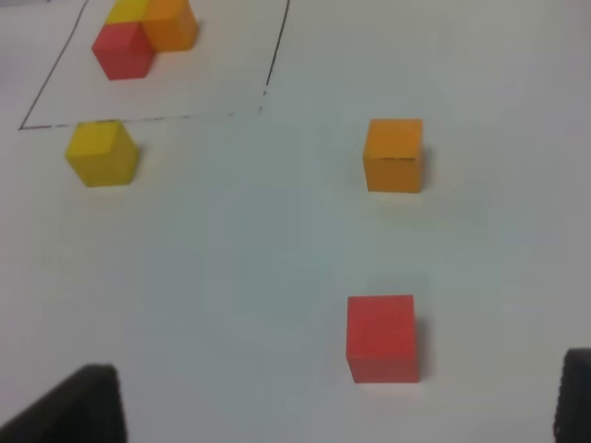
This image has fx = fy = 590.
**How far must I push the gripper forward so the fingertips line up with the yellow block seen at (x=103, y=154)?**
around 37.9 centimetres

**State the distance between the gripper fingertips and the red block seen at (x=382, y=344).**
around 23.2 centimetres

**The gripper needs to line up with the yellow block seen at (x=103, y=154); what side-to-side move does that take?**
17.4 centimetres left

